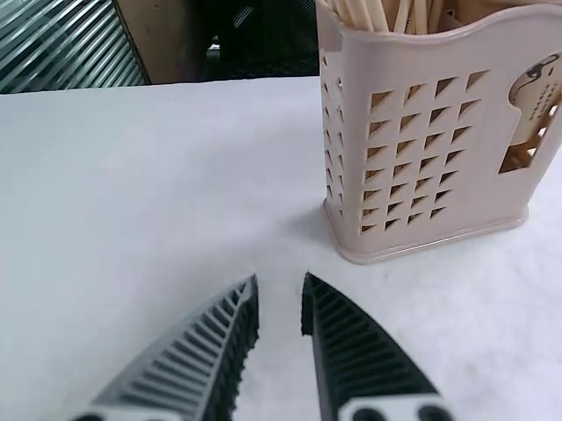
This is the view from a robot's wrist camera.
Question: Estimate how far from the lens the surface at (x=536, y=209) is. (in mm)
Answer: 276 mm

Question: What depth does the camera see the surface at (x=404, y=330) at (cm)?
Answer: 23.1 cm

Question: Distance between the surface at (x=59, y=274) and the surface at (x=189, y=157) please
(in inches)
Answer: 5.8 in

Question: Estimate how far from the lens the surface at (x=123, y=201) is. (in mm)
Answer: 341 mm

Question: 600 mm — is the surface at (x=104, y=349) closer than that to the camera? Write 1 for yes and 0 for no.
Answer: 1

